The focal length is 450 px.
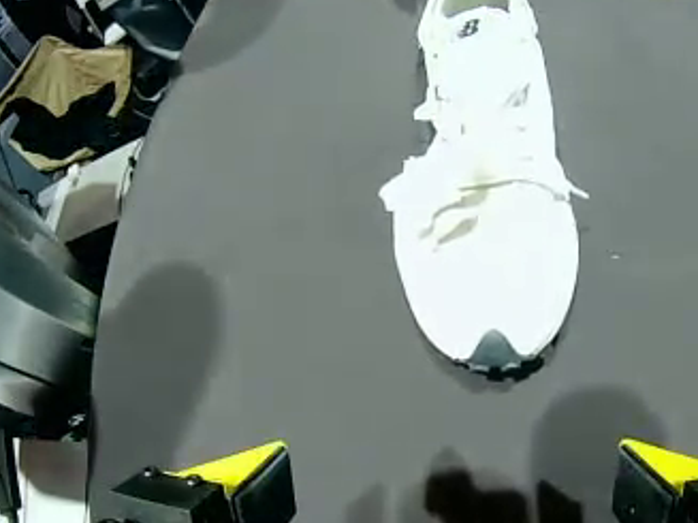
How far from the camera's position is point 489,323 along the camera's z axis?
0.20m

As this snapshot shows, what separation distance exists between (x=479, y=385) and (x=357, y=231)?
0.443 ft

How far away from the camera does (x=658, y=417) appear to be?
192 mm

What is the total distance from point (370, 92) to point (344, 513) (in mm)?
327

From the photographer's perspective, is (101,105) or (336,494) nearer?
(336,494)

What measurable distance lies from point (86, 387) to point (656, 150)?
2.839 feet

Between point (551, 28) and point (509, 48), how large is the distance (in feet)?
0.56

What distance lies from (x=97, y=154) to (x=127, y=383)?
55.56 inches

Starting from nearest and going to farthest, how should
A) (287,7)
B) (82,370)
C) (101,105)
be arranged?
(287,7)
(82,370)
(101,105)

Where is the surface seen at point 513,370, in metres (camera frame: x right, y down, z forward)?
(0.090, 0.061, 0.235)

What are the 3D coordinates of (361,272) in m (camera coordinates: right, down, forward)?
(0.008, 0.007, 0.298)

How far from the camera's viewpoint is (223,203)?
376 millimetres

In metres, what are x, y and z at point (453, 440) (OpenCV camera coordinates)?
(0.054, 0.098, 0.230)

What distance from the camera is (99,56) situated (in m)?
1.49

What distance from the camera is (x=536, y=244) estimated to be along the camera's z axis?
202mm

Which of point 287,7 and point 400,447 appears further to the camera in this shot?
point 287,7

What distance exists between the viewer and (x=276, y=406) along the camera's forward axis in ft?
0.90

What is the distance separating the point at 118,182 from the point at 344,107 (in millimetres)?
668

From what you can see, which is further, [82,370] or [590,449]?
[82,370]

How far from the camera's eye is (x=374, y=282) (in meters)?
0.29

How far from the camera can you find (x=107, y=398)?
330 millimetres

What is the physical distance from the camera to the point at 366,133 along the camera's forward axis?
14.07 inches

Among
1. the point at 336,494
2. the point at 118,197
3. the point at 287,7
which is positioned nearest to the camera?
the point at 336,494
